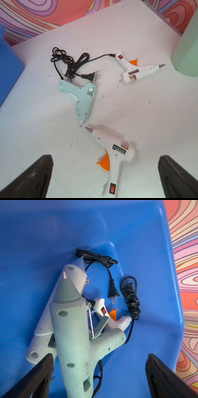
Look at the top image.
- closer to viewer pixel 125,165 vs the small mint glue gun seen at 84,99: pixel 125,165
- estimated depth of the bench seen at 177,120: 10.1 in
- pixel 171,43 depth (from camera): 13.8 in
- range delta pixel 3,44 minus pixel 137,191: 4.6 in
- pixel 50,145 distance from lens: 11.6 in
